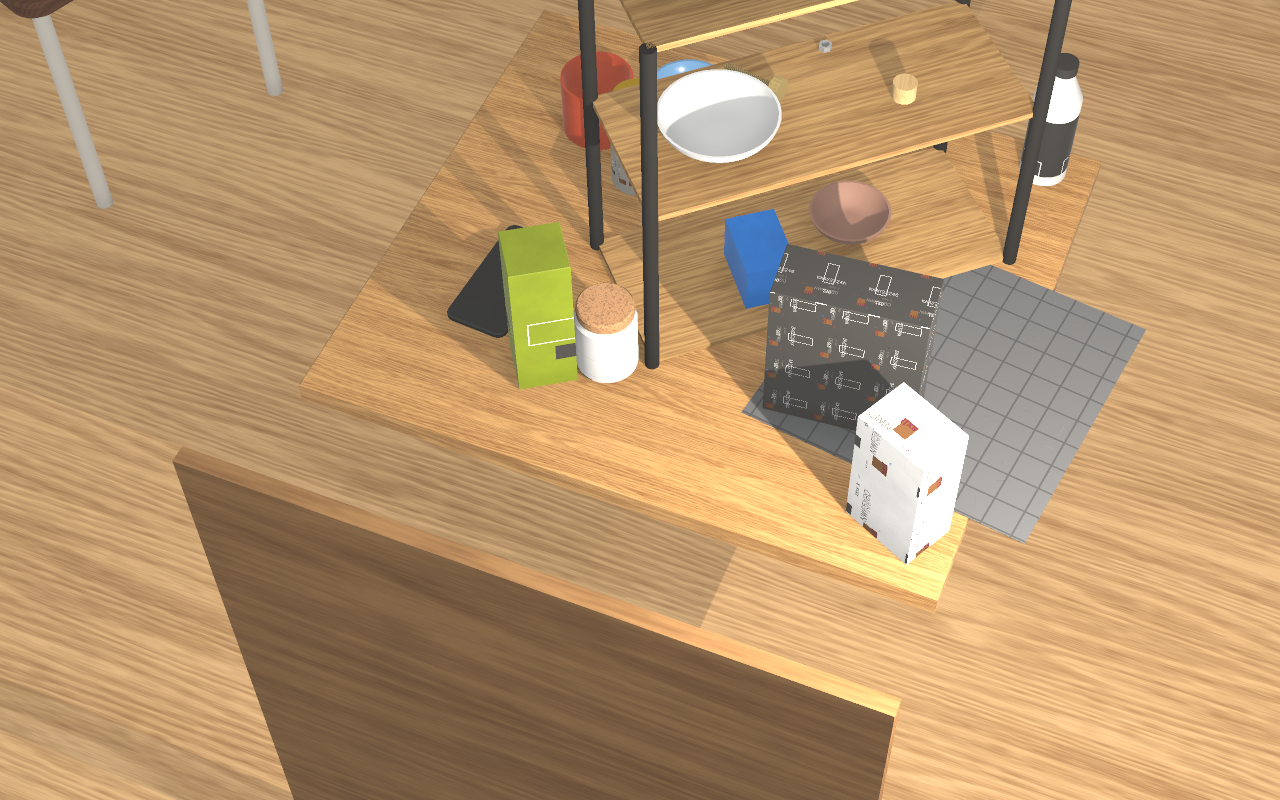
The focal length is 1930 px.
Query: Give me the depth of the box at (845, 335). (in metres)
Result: 1.98
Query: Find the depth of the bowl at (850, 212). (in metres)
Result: 2.29
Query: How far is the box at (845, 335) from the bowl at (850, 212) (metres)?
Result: 0.34
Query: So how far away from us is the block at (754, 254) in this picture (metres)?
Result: 2.17
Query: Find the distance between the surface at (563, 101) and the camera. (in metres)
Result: 2.34
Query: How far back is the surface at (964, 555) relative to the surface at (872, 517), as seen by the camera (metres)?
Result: 0.87
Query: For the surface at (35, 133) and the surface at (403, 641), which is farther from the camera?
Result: surface at (35, 133)
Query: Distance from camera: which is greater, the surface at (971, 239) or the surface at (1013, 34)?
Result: surface at (1013, 34)
